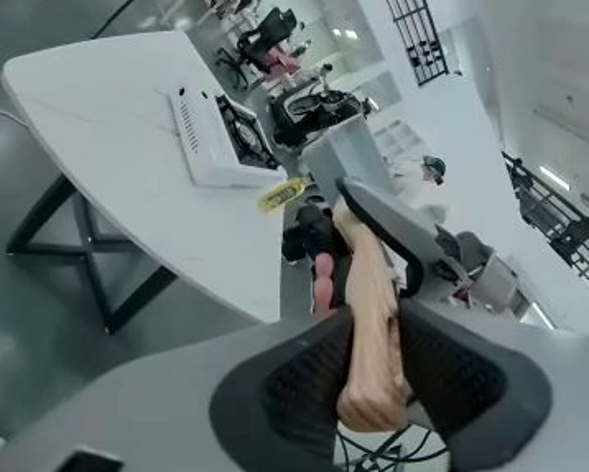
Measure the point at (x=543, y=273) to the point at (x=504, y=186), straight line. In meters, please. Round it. approx. 2.1 meters
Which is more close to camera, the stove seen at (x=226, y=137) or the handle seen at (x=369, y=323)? the handle
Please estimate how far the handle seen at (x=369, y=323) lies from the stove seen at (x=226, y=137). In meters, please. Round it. approx. 0.6 meters
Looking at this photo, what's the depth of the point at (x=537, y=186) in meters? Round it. approx. 3.2 meters
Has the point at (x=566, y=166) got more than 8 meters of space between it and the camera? no
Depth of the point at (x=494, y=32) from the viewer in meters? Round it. approx. 3.0 meters
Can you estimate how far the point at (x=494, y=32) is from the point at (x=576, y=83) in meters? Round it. approx. 2.2 meters
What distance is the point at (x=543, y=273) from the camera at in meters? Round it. approx. 2.7 meters
